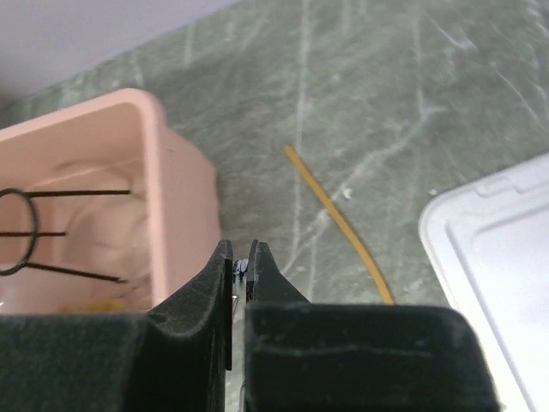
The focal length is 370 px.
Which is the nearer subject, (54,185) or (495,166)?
(495,166)

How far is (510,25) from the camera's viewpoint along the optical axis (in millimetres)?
337

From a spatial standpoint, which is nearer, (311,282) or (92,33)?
(311,282)

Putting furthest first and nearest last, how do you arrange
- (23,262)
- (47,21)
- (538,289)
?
(47,21), (23,262), (538,289)

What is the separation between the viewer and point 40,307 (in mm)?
380

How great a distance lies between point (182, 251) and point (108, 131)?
0.445 ft

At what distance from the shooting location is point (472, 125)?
0.337 metres

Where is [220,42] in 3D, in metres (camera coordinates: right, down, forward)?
(-0.063, -0.192, 0.434)

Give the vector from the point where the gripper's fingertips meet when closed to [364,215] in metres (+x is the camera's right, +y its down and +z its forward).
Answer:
(0.096, -0.009, 0.208)

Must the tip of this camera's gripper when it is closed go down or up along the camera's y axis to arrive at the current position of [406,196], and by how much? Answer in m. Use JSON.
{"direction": "up", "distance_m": 0.026}

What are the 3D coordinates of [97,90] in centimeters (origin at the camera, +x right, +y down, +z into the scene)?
(-23.8, -15.5, 48.8)

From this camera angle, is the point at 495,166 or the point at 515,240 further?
the point at 495,166

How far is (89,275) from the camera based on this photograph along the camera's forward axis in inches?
16.15

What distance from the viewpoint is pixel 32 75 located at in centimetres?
49.2

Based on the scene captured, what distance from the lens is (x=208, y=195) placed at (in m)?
0.378

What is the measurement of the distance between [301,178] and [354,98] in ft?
0.313

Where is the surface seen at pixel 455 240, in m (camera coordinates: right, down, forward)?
(0.151, 0.029, 0.317)

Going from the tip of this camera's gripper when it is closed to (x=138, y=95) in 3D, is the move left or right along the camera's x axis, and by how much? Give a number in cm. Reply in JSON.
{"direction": "left", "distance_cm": 9.3}

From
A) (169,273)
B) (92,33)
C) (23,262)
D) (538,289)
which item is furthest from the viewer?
(92,33)

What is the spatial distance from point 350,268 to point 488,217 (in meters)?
0.124

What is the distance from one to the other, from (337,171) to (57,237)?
37.4 cm

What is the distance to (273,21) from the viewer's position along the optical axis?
0.415 meters

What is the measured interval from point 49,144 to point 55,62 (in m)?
0.200

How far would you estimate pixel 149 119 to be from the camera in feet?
0.891

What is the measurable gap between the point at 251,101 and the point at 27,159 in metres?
0.241

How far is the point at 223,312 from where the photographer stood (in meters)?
0.078

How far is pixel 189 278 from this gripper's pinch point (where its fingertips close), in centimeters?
15.9
